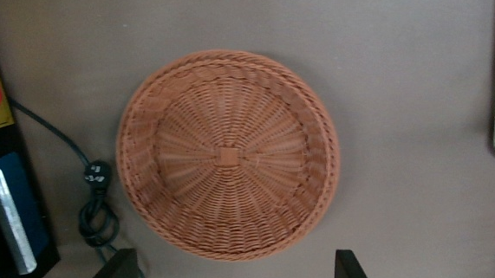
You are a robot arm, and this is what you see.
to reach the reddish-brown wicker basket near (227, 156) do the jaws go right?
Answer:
No.
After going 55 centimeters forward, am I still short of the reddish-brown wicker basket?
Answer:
No.
